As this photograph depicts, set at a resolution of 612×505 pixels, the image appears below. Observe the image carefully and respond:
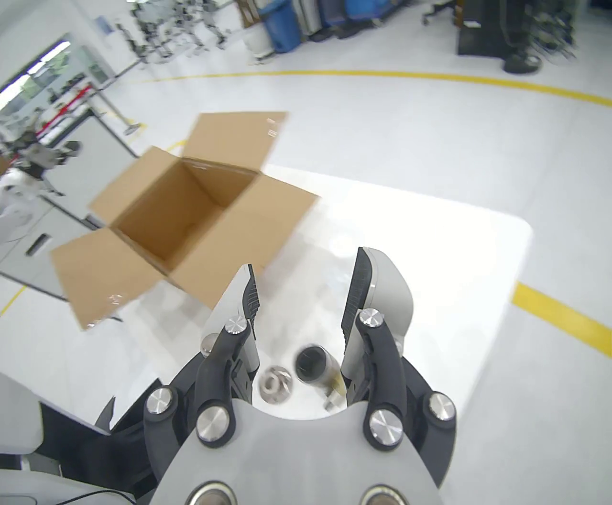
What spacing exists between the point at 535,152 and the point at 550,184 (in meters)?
0.253

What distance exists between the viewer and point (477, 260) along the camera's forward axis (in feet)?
1.190

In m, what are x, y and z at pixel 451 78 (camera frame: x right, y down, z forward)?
(1.218, -1.441, 1.778)

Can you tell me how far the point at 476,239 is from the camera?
38.1 cm

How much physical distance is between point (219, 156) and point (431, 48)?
292.3cm

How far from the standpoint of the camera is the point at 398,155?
1.487 metres

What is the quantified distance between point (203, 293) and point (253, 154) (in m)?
0.264

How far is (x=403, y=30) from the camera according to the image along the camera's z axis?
260.5 cm

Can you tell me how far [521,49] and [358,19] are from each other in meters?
2.184

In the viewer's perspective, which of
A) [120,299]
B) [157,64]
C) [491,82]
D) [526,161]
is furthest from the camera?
[157,64]

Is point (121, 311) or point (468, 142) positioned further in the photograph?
point (468, 142)

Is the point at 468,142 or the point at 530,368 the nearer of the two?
the point at 530,368

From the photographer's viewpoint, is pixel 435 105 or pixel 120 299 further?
pixel 435 105

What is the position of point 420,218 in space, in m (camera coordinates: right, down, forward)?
(0.222, -0.066, 0.434)

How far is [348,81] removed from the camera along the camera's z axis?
87.78 inches

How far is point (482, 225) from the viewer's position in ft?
1.281

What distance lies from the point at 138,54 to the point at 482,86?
6.340 meters

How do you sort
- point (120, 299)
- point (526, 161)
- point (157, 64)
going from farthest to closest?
point (157, 64) > point (526, 161) > point (120, 299)

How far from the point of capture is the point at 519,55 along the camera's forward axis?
1.564 meters

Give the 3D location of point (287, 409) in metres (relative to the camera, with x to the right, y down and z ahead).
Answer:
(-0.023, 0.229, 0.342)

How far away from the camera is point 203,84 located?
3458 mm

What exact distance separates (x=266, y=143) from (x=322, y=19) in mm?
4024

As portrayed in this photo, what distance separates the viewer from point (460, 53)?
6.231 ft
